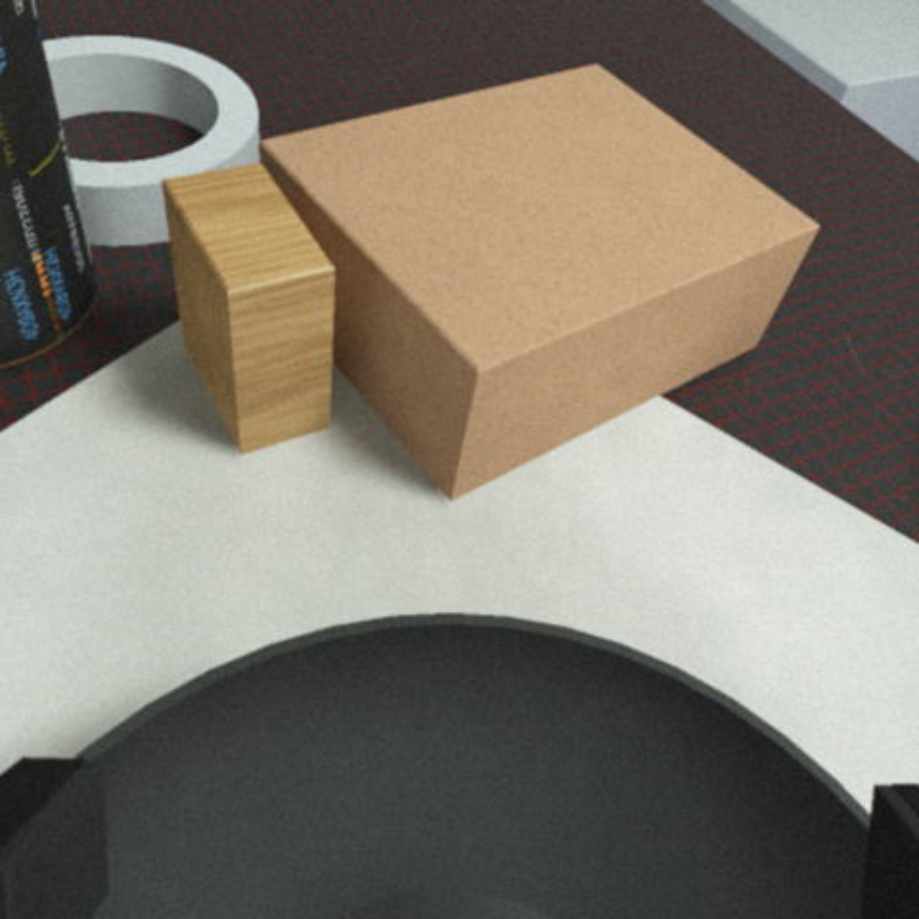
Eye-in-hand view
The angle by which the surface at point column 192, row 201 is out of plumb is 89 degrees.
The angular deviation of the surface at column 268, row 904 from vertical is 50 degrees.
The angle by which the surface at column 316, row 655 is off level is 80 degrees.
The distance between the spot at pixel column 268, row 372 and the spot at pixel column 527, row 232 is 8.5 centimetres.
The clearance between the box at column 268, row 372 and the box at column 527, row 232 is 1.0 centimetres.
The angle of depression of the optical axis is 50 degrees.
